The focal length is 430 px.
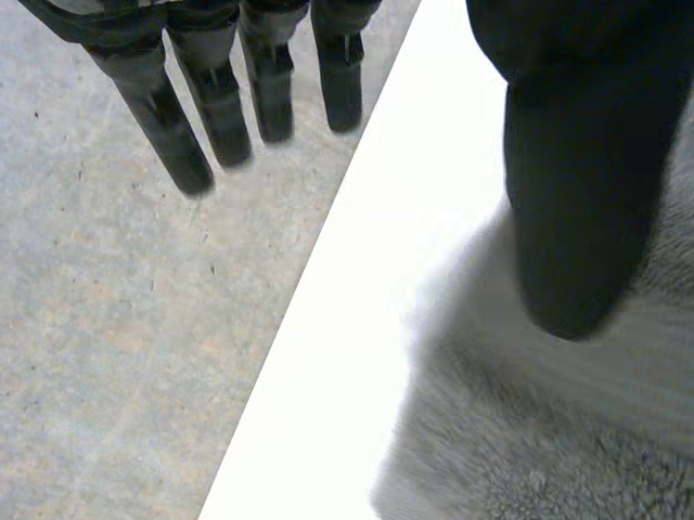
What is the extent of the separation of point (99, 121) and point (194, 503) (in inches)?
17.04

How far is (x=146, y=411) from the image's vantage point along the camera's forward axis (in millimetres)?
463

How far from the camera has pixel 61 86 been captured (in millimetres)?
425

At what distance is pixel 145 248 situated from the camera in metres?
0.458

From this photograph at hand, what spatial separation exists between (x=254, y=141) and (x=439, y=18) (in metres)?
0.276

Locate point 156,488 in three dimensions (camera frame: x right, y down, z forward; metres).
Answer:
(-0.212, 0.249, 0.468)

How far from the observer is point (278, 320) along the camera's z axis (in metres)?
0.515

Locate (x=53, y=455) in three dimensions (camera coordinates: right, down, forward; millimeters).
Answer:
(-301, 196, 431)

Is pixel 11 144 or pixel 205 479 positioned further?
pixel 205 479

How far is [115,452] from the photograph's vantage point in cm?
45.2

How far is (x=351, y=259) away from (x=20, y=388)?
35.5cm

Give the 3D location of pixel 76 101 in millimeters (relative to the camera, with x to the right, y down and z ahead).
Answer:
(-277, -166, 430)

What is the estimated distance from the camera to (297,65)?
20.45 inches

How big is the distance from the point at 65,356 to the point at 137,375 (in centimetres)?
7.1

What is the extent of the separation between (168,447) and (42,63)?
0.421 m

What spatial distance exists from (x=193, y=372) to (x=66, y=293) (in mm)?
154

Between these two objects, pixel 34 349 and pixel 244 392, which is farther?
pixel 244 392

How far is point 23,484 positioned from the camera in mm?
422

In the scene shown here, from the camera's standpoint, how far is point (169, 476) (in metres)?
0.473

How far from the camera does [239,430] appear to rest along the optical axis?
48.1cm
